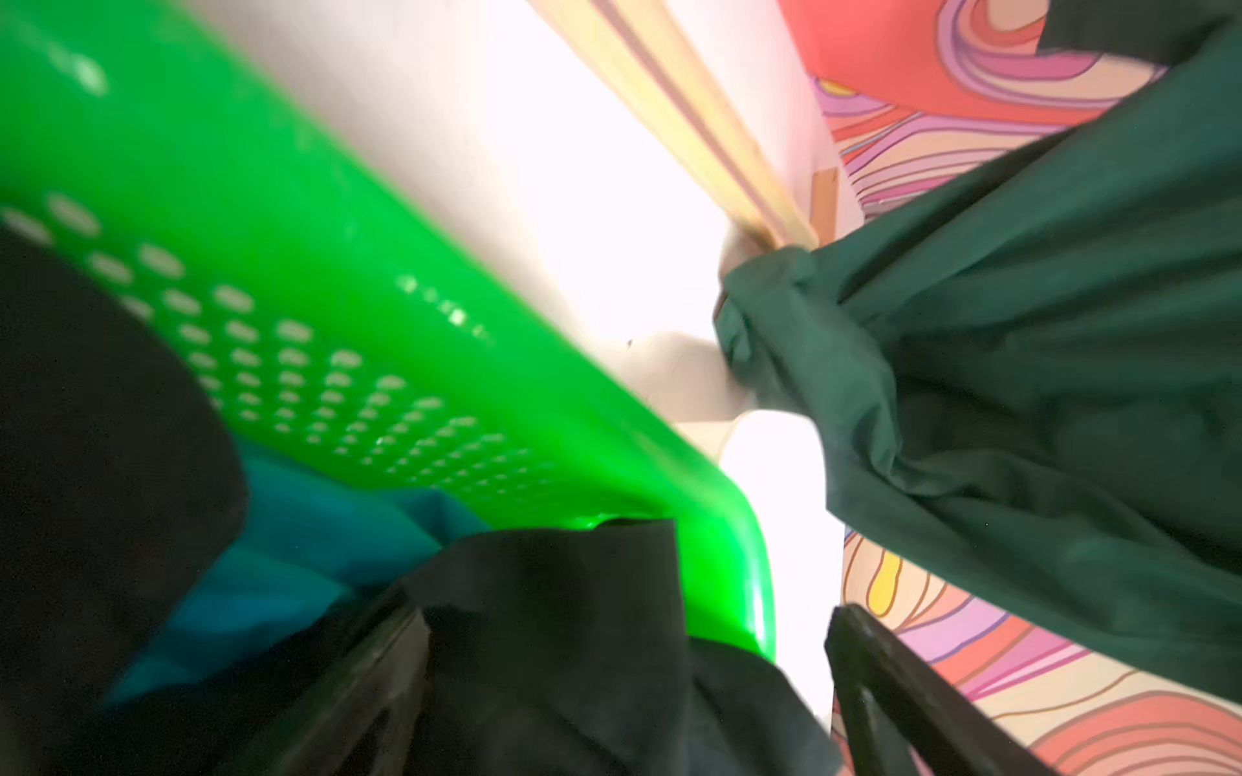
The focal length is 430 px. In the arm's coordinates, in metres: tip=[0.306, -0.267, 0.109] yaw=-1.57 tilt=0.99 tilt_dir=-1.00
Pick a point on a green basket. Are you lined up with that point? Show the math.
Green basket: at (364, 354)
Spot straight below the gripper: (624, 626)
Error right in the picture ~ -0.047 m
Error up in the picture ~ 0.054 m
Picture right, in the arm's axes = (cos(yaw), sin(yaw)) = (cos(-1.57), sin(-1.57)) = (0.001, -1.000)
Picture up, in the arm's axes = (-sin(yaw), cos(yaw)) = (1.000, 0.001)
Move = error right * picture right + error up * picture up = -0.047 * (0.001, -1.000) + 0.054 * (1.000, 0.001) = (0.054, 0.047) m
Target = tip + move = (0.306, -0.267) + (0.054, 0.047) = (0.360, -0.220) m
Distance to move = sqrt(0.054**2 + 0.047**2) = 0.072 m
Lined up (within 0.02 m)? 0.072 >= 0.02, so no
